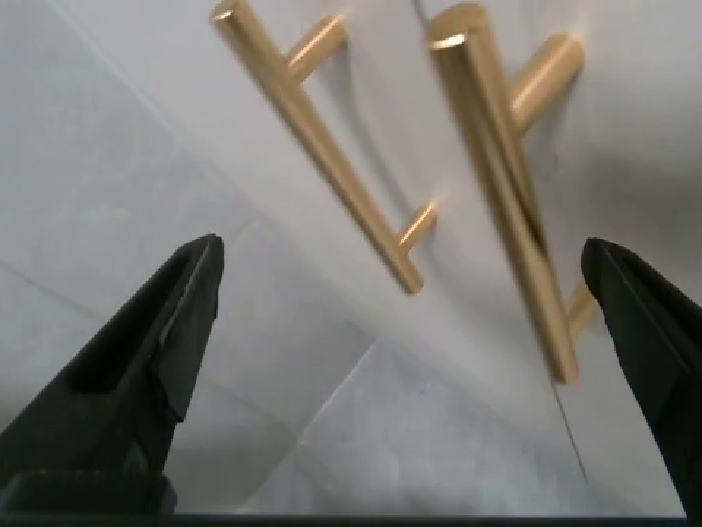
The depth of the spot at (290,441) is 80.9 cm.
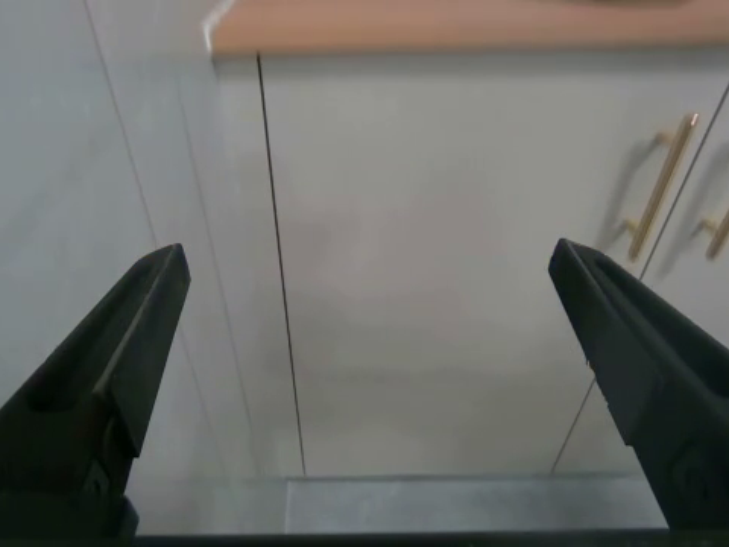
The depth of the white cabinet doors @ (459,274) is 51.5 cm.
